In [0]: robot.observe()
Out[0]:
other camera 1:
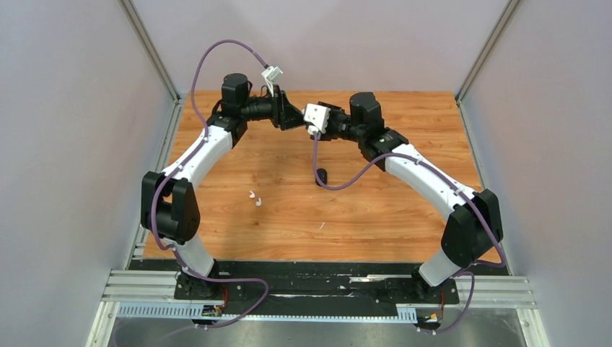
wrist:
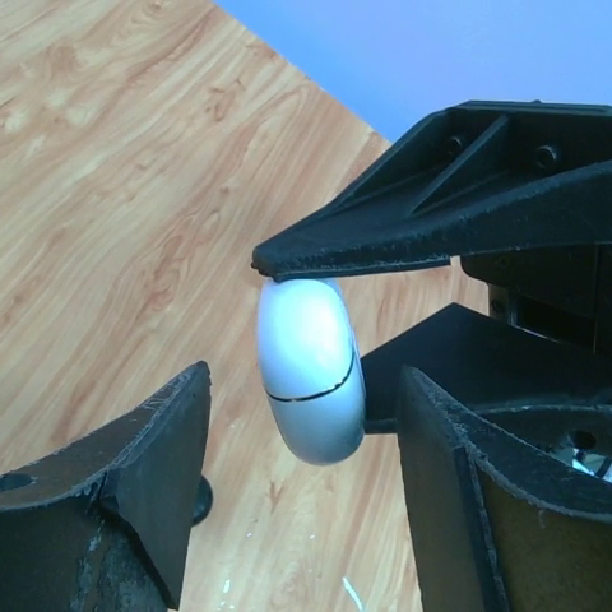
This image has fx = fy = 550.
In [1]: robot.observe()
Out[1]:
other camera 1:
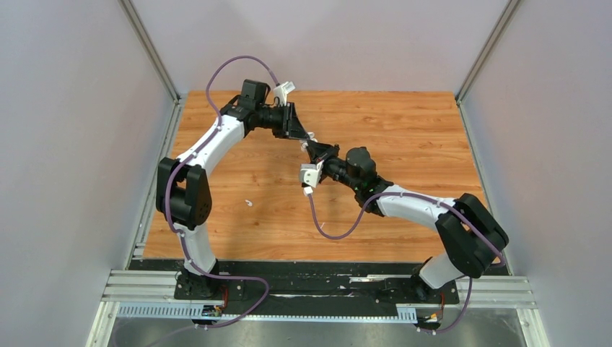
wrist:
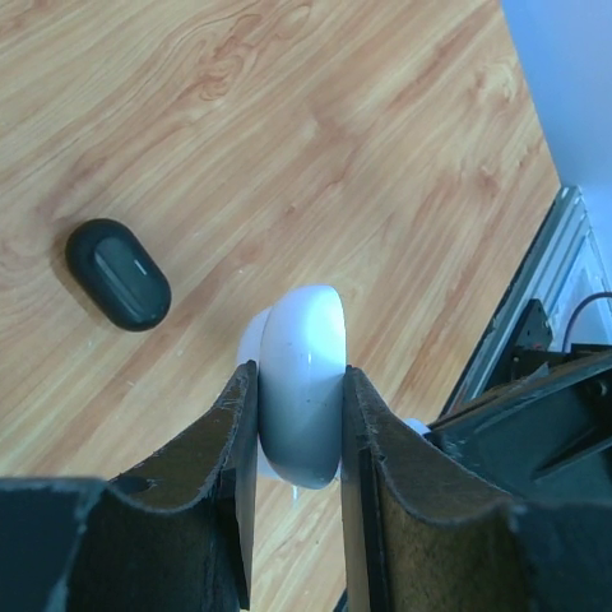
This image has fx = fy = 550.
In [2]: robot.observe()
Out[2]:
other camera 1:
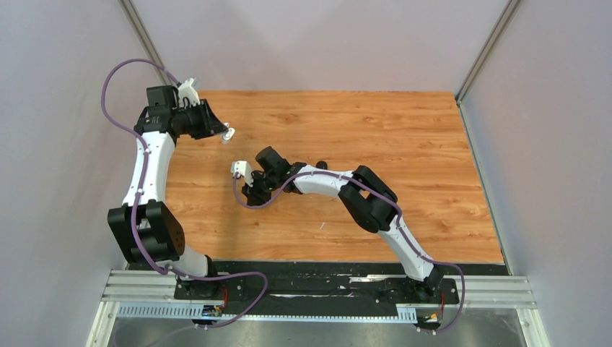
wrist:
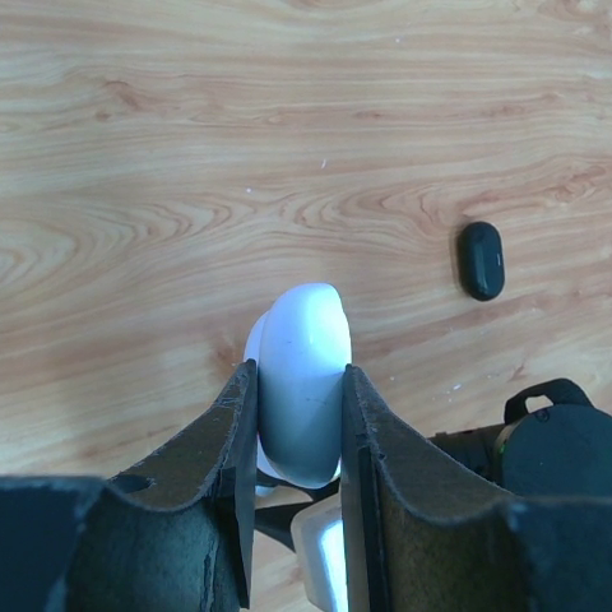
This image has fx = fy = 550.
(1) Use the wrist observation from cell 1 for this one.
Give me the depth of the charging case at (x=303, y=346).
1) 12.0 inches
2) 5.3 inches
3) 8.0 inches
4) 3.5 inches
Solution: 2) 5.3 inches
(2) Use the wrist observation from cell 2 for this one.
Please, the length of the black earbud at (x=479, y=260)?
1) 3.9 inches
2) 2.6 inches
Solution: 2) 2.6 inches
